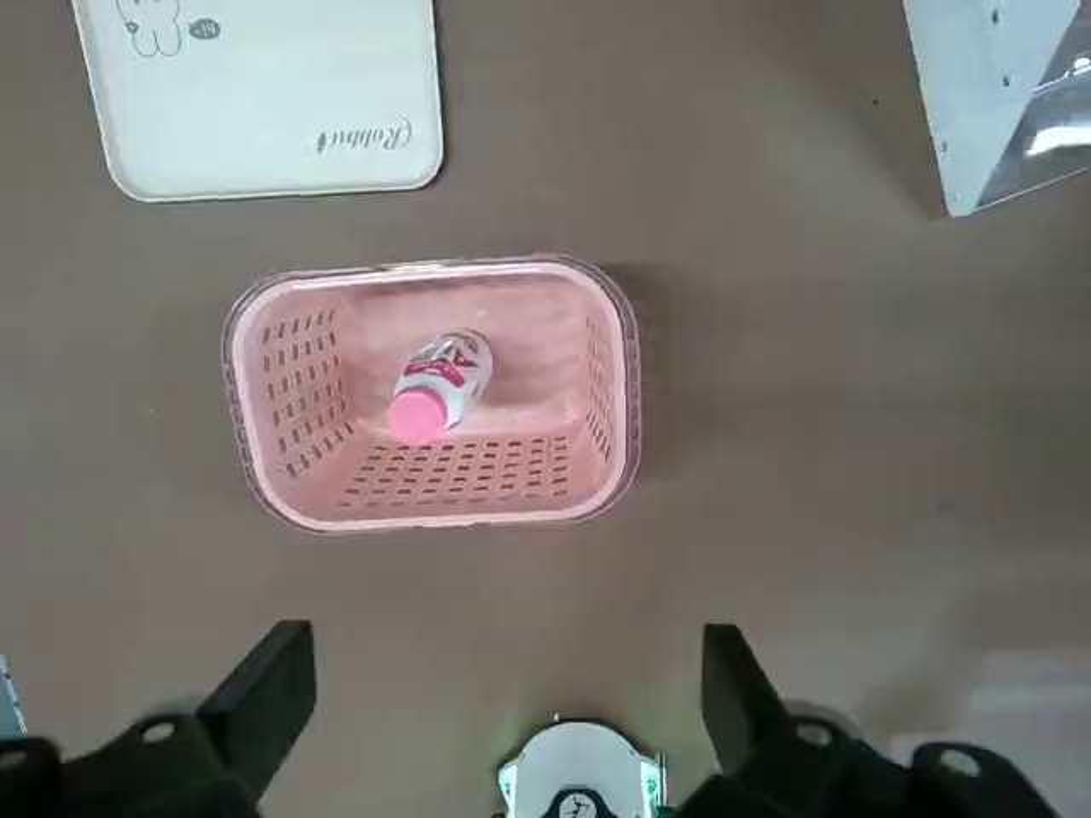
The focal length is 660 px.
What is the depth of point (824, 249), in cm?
61.2
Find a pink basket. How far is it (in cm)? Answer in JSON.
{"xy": [316, 341], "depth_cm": 58.4}
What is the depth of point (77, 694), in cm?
75.3
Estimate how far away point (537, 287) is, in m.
0.617
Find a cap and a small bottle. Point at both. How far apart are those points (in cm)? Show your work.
Cap: at (415, 416), depth ≈ 44.8 cm
Small bottle: at (449, 374), depth ≈ 49.0 cm
Gap in the image plane ≈ 3.6 cm
Depth gap = 49.0 - 44.8 = 4.2 cm
Distance = √(gap in the image plane² + depth gap²) = √(3.6² + 4.2²) = 5.5 cm
